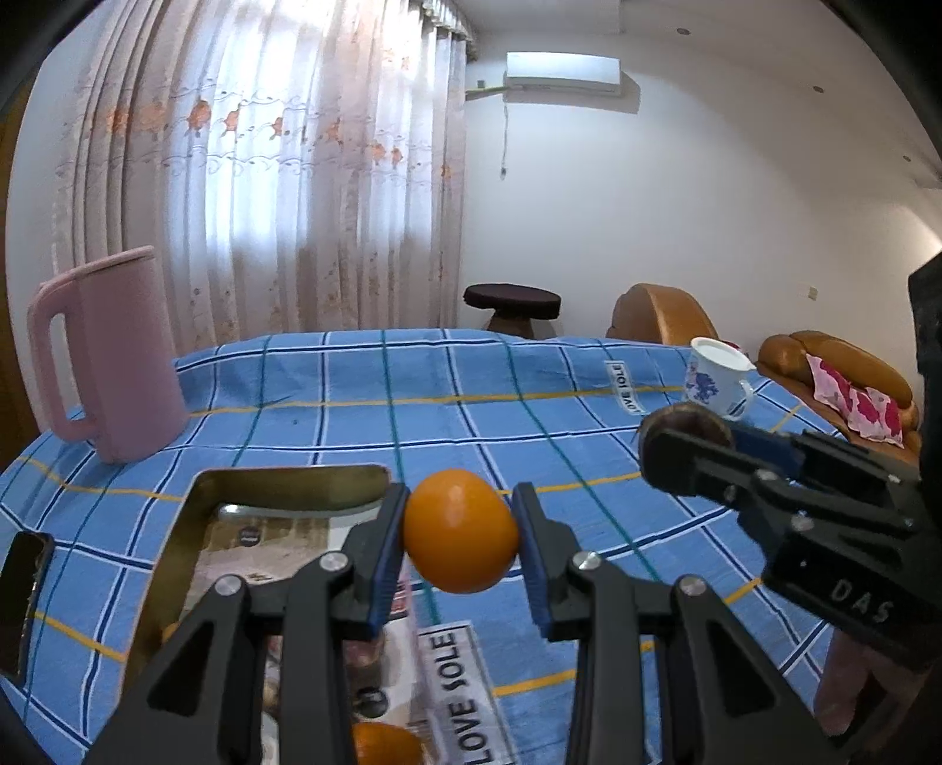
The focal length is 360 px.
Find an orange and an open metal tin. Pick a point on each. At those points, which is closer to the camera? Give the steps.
Orange: at (461, 531), depth ≈ 9.3 cm
Open metal tin: at (283, 489), depth ≈ 23.5 cm
Compare the depths: 9.3 < 23.5
Closer to the camera: orange
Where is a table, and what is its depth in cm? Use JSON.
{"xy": [413, 377], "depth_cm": 42.7}
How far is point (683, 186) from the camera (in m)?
1.802
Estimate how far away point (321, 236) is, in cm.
122.9
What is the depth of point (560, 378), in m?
0.452
